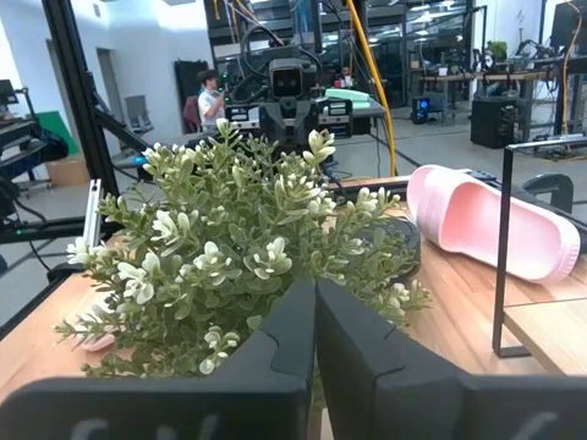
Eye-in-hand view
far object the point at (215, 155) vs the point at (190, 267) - The point at (215, 155).
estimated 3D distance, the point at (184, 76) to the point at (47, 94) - 1.893 m.
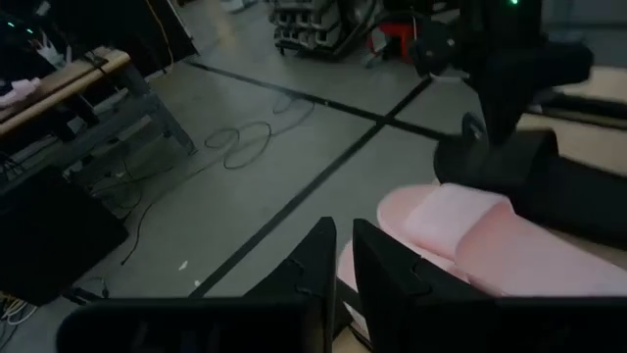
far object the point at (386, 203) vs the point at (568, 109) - The point at (568, 109).
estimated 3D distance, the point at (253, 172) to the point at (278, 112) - 0.662 m.
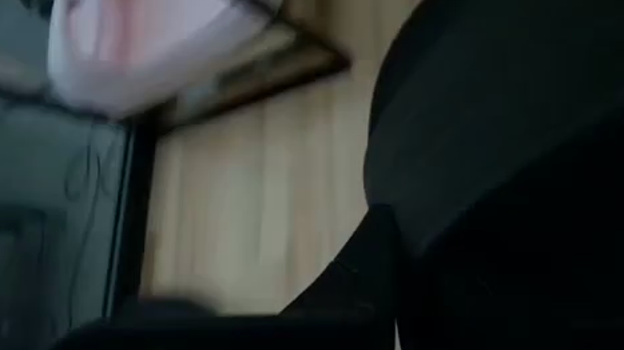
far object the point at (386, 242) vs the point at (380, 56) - The point at (380, 56).
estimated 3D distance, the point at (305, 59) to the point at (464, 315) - 0.216 m.
